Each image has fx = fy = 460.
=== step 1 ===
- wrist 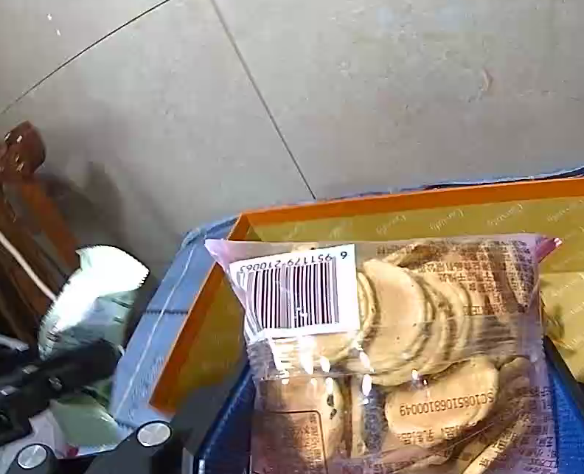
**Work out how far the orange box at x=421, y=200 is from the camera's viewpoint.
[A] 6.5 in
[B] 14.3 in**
[B]

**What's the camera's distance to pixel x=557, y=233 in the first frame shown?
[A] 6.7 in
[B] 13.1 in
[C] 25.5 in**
[B]

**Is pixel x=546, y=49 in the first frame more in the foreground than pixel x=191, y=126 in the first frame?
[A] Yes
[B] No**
[A]

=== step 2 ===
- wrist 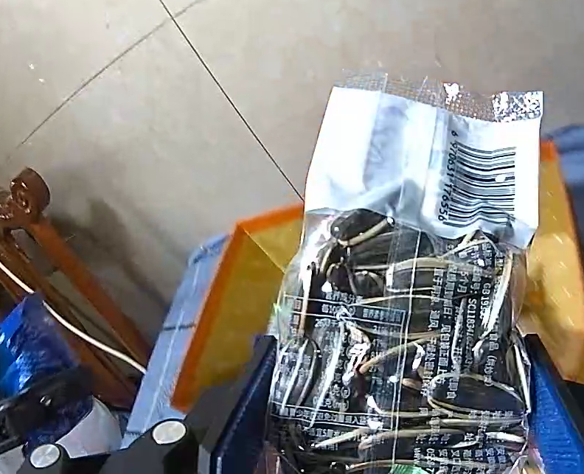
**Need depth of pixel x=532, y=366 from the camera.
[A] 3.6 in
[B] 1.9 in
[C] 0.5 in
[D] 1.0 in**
[A]

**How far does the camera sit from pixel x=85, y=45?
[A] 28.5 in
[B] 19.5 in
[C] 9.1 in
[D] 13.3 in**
[B]

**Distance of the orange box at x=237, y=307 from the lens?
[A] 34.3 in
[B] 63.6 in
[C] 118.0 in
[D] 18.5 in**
[D]

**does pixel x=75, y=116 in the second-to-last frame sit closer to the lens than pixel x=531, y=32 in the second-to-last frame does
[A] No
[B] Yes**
[A]

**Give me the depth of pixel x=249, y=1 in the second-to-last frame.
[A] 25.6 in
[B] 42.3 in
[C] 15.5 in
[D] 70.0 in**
[C]

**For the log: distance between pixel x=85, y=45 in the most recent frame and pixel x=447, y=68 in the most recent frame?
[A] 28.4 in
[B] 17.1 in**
[B]

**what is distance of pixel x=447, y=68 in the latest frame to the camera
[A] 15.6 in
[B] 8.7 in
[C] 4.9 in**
[A]

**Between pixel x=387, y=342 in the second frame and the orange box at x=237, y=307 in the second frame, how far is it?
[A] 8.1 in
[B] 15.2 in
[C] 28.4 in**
[B]

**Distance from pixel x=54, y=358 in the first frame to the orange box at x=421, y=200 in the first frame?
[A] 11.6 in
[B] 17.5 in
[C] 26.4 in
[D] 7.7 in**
[A]

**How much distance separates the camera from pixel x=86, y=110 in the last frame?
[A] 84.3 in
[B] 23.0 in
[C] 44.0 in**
[B]

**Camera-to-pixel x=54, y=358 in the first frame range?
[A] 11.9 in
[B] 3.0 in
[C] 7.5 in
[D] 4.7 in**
[C]

